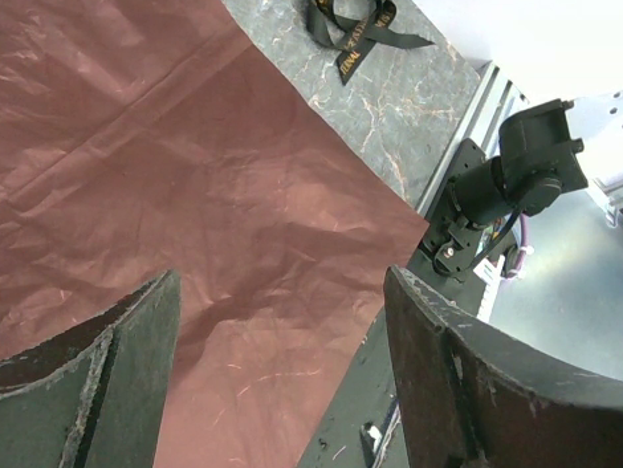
For this photo, is the spot at x=427, y=39 or the spot at x=310, y=25 closer to the camera?

spot at x=310, y=25

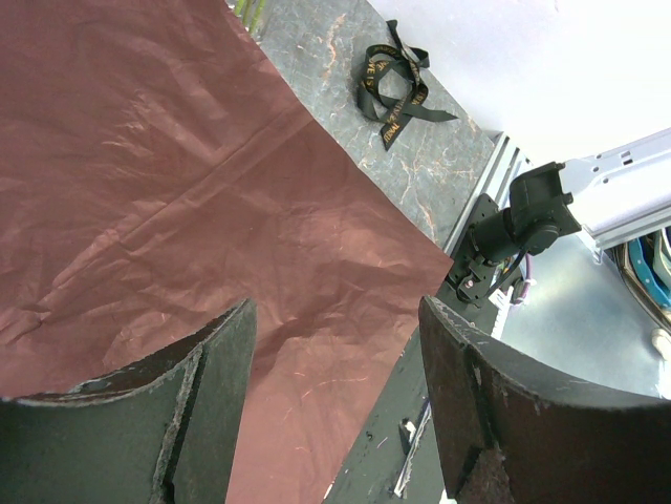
For this photo, is the spot at x=297, y=360 or the spot at x=473, y=401 closer to the camera?

spot at x=473, y=401

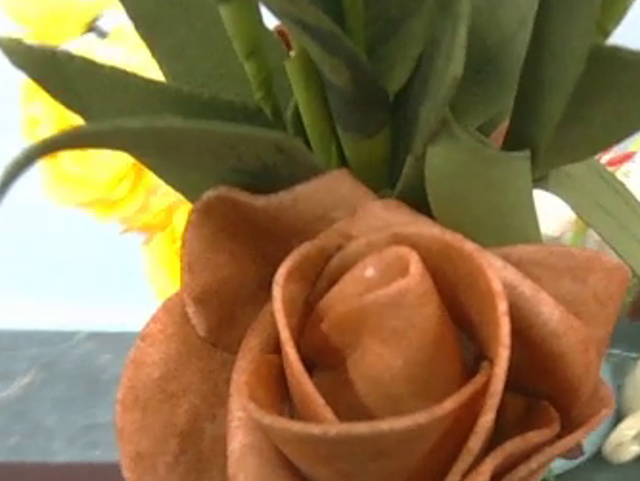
For this photo, is the spot at x=18, y=343 or the spot at x=96, y=181 closer to the camera?

spot at x=96, y=181

